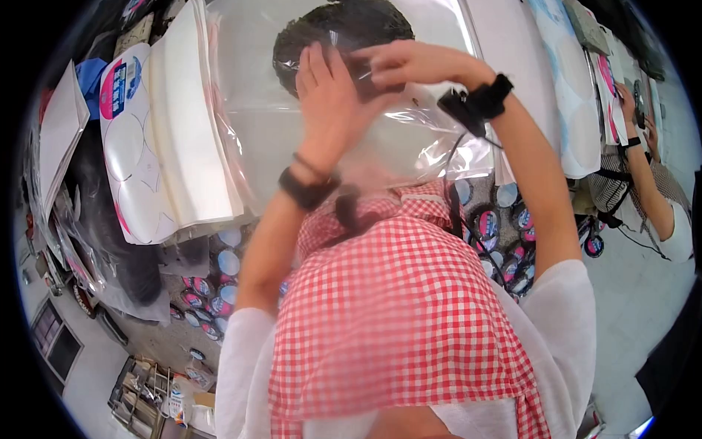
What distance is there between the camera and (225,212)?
1.267ft

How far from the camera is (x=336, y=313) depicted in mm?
173

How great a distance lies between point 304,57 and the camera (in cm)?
23.9

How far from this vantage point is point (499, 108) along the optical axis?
17.9 centimetres

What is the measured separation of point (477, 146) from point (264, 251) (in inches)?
14.29

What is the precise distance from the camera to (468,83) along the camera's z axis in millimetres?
180

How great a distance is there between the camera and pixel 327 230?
33.0 cm

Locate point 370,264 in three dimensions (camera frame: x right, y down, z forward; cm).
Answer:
(1.7, 4.0, 20.0)

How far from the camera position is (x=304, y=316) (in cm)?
18.1

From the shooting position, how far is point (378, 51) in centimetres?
21.6

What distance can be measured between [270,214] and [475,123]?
0.27 meters

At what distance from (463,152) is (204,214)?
0.48 metres

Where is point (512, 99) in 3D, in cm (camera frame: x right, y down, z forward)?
(16.4, -12.5, 16.8)

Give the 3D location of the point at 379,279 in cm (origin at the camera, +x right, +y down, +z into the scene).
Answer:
(2.4, 5.1, 18.7)

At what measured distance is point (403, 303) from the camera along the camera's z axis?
0.16 m

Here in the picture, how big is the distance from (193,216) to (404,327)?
431 millimetres

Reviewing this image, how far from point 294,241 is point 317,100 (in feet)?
0.58
